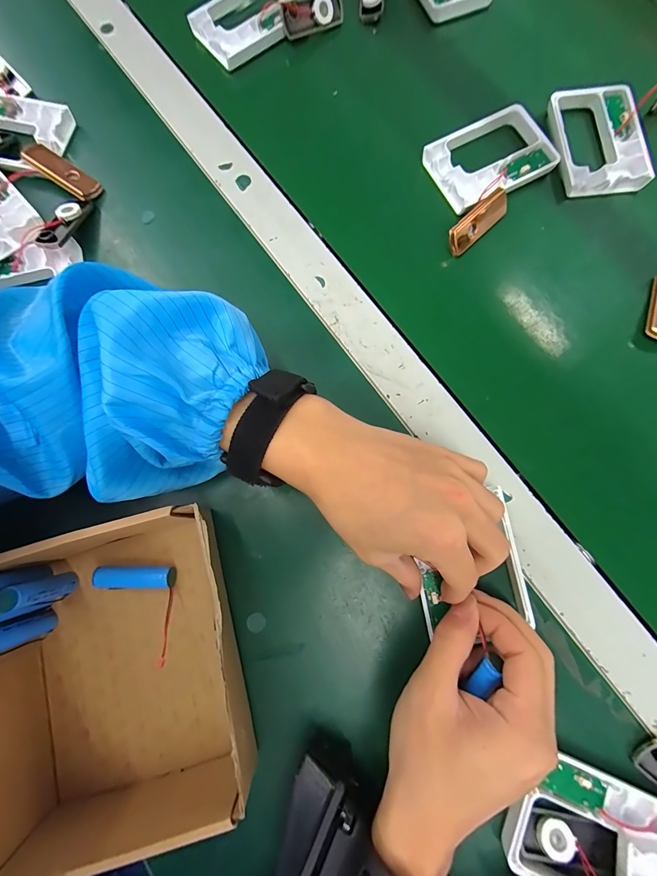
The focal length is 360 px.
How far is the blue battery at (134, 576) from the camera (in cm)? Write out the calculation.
Opposite edges: (91, 578), (176, 578)
Actual span ≈ 5.7 cm
Span in the image = 176 - 91 = 85 px
Distance from the camera = focal length · actual span / span in the image = 360 · 5.7 / 85 = 24.1 cm
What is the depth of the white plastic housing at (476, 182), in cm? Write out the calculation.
Opposite edges: (434, 183), (544, 132)
Actual span ≈ 10.2 cm
Span in the image = √((544 - 434)² + (183 - 132)²) = 121 px
Distance from the camera = focal length · actual span / span in the image = 360 · 10.2 / 121 = 30.3 cm
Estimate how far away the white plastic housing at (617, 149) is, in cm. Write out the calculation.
Opposite edges: (587, 88), (614, 194)
Actual span ≈ 9.3 cm
Span in the image = √((614 - 587)² + (194 - 88)²) = 109 px
Distance from the camera = focal length · actual span / span in the image = 360 · 9.3 / 109 = 30.7 cm
